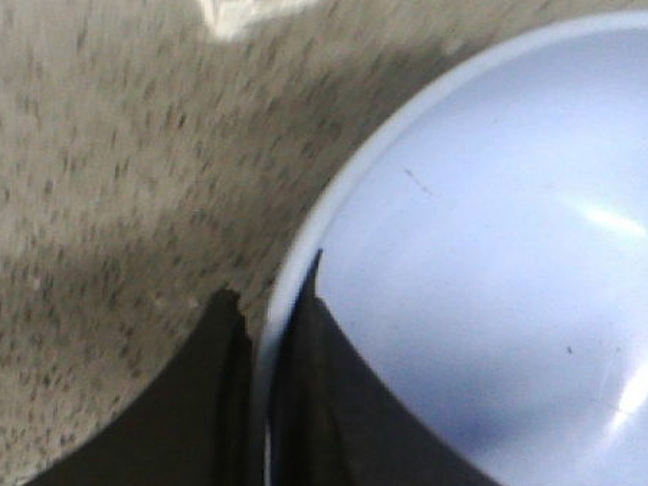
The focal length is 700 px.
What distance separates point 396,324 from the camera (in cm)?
15.6

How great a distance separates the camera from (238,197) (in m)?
0.196

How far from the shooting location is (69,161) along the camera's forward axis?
0.628ft

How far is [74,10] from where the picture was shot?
7.64 inches

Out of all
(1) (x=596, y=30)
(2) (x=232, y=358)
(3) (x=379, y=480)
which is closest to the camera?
(3) (x=379, y=480)

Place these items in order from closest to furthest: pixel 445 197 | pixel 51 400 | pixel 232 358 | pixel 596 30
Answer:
pixel 232 358
pixel 596 30
pixel 445 197
pixel 51 400

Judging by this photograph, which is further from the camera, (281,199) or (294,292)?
(281,199)

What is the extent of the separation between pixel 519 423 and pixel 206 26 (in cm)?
13.2

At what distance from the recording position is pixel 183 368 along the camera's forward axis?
0.092 meters

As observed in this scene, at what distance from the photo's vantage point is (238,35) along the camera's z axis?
0.199 m

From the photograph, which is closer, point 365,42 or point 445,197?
point 445,197

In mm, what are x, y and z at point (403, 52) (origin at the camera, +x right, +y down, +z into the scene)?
(23, -56, 205)

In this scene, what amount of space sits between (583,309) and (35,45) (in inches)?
6.25

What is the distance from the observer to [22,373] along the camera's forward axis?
18.7cm

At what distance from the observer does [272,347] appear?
0.365 feet

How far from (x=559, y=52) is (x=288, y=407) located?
81mm

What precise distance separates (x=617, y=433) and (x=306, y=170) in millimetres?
99

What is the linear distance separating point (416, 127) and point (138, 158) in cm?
8.8

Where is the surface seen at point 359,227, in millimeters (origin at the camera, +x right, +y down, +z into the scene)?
(7, -3, 146)

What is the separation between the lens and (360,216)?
0.146 m

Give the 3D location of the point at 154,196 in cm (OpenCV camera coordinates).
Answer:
(-4.7, -1.3, 19.4)

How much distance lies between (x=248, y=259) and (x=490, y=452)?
0.077m
